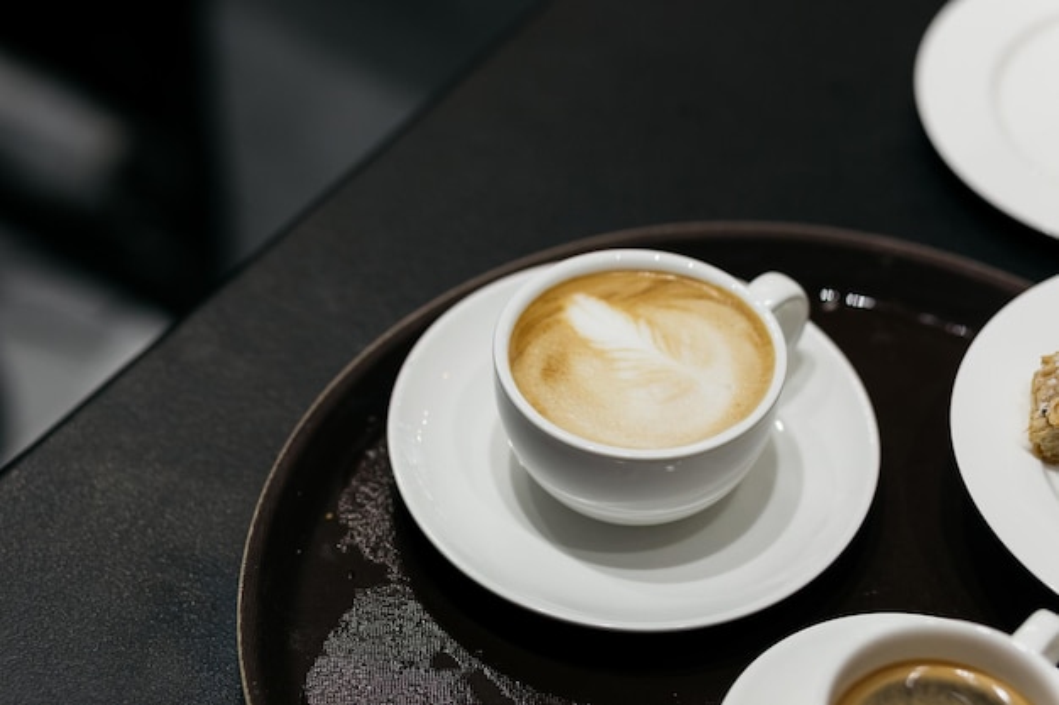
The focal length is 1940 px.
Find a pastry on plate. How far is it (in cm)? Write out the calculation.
Pixel: (1046, 409)
Endpoints: (1046, 355), (1046, 462)
Size in pixels = 462 - 355 = 107 px
Real size ≈ 3.4 cm
Depth = focal length * real size / size in pixels = 1940 * 3.4 / 107 = 61.6 cm
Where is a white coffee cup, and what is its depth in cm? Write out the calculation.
Pixel: (645, 467)
Endpoints: (537, 480), (804, 298)
Size in pixels = sqrt((804 - 537)^2 + (480 - 298)^2) = 323 px
Real size ≈ 10.0 cm
Depth = focal length * real size / size in pixels = 1940 * 10.0 / 323 = 60.1 cm
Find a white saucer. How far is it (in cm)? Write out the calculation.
Pixel: (618, 557)
Endpoints: (391, 462), (861, 519)
Size in pixels = sqrt((861 - 391)^2 + (519 - 462)^2) = 473 px
Real size ≈ 15.2 cm
Depth = focal length * real size / size in pixels = 1940 * 15.2 / 473 = 62.3 cm
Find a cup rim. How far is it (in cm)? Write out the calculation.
Pixel: (631, 262)
Endpoints: (496, 323), (784, 367)
Size in pixels = sqrt((784 - 496)^2 + (367 - 323)^2) = 291 px
Real size ≈ 9.7 cm
Depth = focal length * real size / size in pixels = 1940 * 9.7 / 291 = 64.7 cm
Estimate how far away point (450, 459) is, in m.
0.639
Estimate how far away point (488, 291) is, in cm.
68.2
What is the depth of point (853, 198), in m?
0.781
